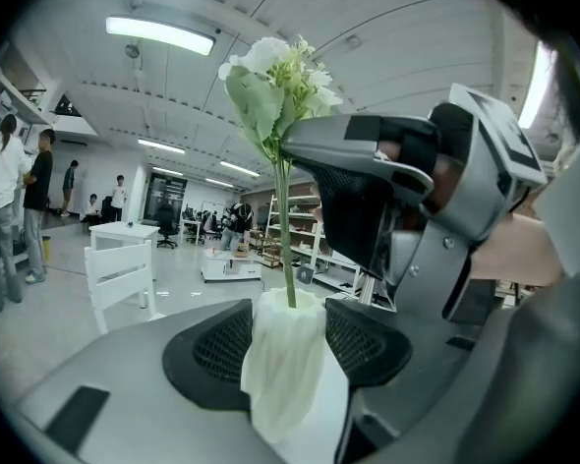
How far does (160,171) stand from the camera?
4.336 m

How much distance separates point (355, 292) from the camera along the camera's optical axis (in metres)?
2.484

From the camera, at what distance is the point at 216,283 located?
2116 mm

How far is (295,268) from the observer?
3166mm

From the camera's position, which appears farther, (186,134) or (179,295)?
(186,134)

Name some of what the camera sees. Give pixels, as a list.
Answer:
- white ribbed vase (283,366)

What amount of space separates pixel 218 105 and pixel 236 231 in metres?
2.298

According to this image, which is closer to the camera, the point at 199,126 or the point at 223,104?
the point at 223,104

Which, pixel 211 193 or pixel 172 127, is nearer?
pixel 172 127

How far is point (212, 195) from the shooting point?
5.095 meters

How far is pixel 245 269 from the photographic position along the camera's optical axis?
2448 mm

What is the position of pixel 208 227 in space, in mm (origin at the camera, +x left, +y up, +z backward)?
(2890, 143, -4895)

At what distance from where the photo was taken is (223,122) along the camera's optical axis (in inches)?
93.27

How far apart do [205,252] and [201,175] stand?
13.471ft

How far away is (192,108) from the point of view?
6.288 ft

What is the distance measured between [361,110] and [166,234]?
4.899 metres

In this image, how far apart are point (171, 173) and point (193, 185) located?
1.094 metres

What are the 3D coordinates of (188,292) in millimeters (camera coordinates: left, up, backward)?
(1320, -801, -1643)
